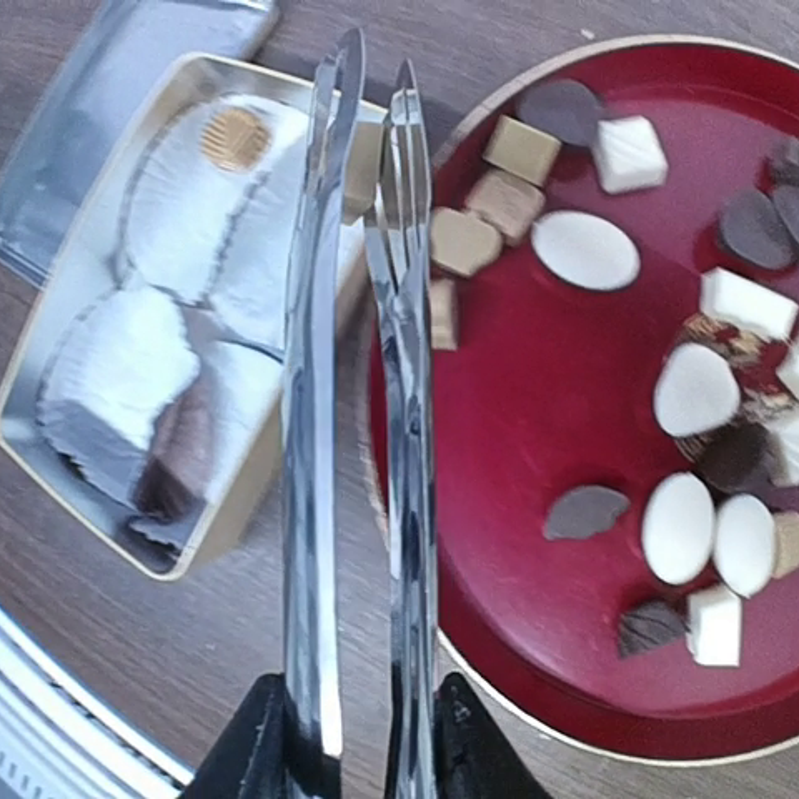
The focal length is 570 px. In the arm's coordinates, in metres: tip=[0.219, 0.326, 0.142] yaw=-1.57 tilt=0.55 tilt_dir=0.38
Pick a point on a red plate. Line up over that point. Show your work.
Red plate: pixel (541, 398)
Where the gripper would land: (362, 697)
Offset right in the image: about 0.043 m
Offset up in the image: about 0.063 m
Image right, in the arm's axes = (cos(yaw), sin(yaw)) = (cos(-1.57), sin(-1.57)) = (0.001, -1.000)
Image up, in the arm's axes = (-sin(yaw), cos(yaw)) = (1.000, 0.001)
Move = offset right * image right + offset up * image up = 0.043 * (0.001, -1.000) + 0.063 * (1.000, 0.001) = (0.063, -0.043) m
New position = tip + move = (0.219, 0.326) + (0.063, -0.043) = (0.282, 0.283) m
Distance to move = sqrt(0.063^2 + (-0.043)^2) = 0.076 m
Lined up before the move (within 0.02 m)? 0.076 >= 0.02, so no
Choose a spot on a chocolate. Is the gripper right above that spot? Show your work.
Chocolate: pixel (753, 232)
Where the gripper would land: (362, 697)
Offset right in the image: about 0.134 m
Offset up in the image: about 0.122 m
Image right, in the arm's axes = (cos(yaw), sin(yaw)) = (cos(-1.57), sin(-1.57)) = (0.001, -1.000)
Image up, in the arm's axes = (-sin(yaw), cos(yaw)) = (1.000, 0.001)
Move = offset right * image right + offset up * image up = 0.134 * (0.001, -1.000) + 0.122 * (1.000, 0.001) = (0.122, -0.134) m
New position = tip + move = (0.219, 0.326) + (0.122, -0.134) = (0.341, 0.192) m
Distance to move = sqrt(0.122^2 + (-0.134)^2) = 0.181 m
Lined up (within 0.02 m)? 0.181 >= 0.02, so no
